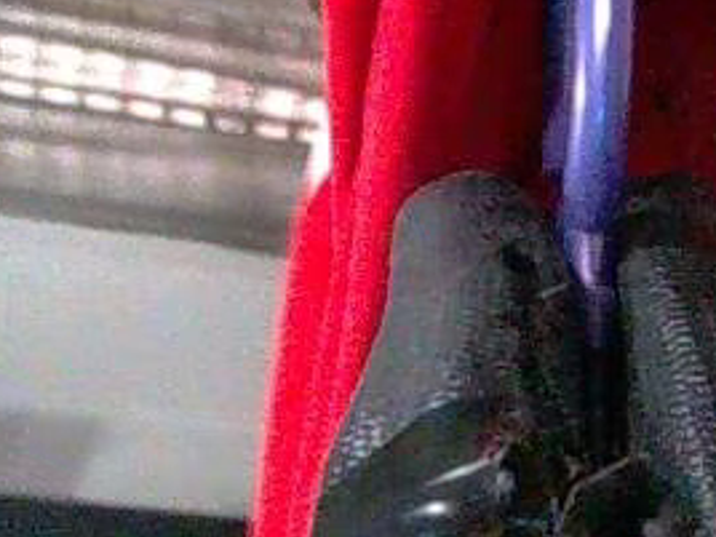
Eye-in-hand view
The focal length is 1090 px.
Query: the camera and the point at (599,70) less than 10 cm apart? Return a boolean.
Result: true
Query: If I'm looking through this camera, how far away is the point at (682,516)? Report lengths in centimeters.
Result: 6.1 cm
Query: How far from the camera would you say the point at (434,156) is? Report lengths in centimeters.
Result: 10.4 cm
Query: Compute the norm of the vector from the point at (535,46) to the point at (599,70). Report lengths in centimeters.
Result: 2.3 cm
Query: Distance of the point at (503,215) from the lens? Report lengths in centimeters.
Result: 8.3 cm
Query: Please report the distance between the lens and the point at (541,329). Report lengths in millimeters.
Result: 71 mm
